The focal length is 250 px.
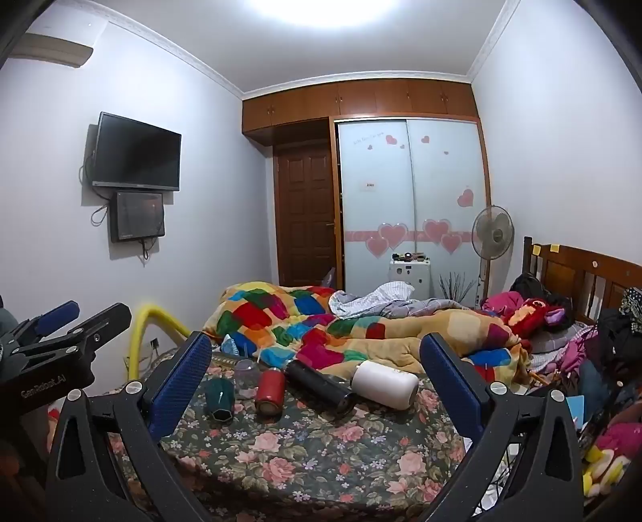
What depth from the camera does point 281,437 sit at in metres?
0.403

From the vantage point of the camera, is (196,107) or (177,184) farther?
(196,107)

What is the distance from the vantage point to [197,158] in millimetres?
1792

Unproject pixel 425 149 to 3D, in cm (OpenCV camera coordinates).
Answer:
(107.7, -111.4, 203.3)

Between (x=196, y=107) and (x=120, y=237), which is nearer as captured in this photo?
(x=120, y=237)

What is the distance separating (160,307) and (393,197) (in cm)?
215.4

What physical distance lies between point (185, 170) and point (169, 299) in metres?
0.999

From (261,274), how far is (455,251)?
222.9 cm

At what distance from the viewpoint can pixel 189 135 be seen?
5.422 feet

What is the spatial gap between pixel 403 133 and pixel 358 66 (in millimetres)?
832

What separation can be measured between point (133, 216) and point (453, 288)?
104.95 inches

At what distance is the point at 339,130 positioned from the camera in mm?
2233

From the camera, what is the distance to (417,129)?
201.1 cm

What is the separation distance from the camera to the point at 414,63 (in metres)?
1.660

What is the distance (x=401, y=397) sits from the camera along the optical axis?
0.422m

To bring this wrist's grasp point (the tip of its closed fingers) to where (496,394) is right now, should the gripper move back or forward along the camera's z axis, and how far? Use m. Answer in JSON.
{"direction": "back", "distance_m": 0.069}

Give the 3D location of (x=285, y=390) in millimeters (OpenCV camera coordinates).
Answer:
(-68, 305, 554)

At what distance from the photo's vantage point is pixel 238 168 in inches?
97.32

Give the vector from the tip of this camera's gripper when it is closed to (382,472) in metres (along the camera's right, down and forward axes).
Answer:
(0.116, 0.312, 0.168)

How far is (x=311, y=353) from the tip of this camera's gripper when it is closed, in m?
0.762

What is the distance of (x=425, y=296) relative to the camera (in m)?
1.935

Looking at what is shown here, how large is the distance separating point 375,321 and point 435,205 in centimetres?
163.1

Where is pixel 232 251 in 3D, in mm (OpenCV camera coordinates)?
(-810, -142, 2403)

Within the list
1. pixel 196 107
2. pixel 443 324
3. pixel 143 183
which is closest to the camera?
pixel 443 324

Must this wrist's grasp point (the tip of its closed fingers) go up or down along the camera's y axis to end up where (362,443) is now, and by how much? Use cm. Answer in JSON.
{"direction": "down", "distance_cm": 29.7}

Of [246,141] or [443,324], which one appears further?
[246,141]

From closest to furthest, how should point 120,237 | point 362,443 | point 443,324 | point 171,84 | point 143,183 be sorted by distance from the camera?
point 362,443
point 443,324
point 120,237
point 143,183
point 171,84
